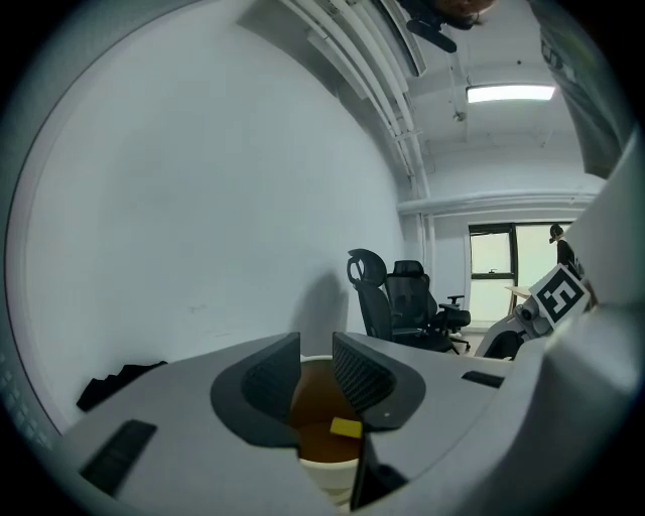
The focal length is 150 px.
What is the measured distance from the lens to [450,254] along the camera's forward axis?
2084 mm

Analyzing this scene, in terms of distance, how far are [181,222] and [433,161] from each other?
3465 millimetres

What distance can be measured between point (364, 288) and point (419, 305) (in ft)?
4.213

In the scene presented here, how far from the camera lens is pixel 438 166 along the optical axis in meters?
2.046

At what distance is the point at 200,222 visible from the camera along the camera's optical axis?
0.384 meters

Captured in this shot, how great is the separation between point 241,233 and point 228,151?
0.308 metres

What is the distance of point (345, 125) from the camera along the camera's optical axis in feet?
3.590

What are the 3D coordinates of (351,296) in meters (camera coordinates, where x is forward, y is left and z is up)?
(1.044, -0.227, -0.266)

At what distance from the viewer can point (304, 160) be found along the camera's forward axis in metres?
0.722

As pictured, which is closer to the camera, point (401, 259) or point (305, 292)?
point (305, 292)

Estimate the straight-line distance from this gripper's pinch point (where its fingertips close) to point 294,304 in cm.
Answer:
58.2

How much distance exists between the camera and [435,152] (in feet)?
6.740

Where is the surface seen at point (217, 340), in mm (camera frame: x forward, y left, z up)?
(404, 330, -263)

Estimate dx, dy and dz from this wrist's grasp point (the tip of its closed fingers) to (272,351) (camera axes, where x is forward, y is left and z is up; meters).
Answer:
(-0.027, 0.036, -0.003)

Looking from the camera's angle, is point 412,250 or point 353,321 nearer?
point 353,321

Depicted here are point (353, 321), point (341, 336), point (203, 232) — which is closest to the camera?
point (341, 336)

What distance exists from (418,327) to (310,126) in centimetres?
202.7

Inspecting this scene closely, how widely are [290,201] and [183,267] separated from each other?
0.492 metres

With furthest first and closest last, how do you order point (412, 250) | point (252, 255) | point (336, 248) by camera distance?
point (412, 250) > point (336, 248) > point (252, 255)

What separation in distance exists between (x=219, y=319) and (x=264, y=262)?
25.6cm

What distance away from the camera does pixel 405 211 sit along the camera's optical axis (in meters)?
2.305

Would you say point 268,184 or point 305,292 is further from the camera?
point 305,292

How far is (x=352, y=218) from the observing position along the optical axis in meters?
1.075

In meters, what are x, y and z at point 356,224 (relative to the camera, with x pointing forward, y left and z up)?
(1.124, -0.283, 0.268)

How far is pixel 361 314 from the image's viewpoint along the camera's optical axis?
1164mm

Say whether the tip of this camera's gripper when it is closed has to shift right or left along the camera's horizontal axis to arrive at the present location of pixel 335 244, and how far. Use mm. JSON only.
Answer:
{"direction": "right", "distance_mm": 88}

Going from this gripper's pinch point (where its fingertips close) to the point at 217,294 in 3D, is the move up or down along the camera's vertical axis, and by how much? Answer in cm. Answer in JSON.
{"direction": "down", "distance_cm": 5.9}
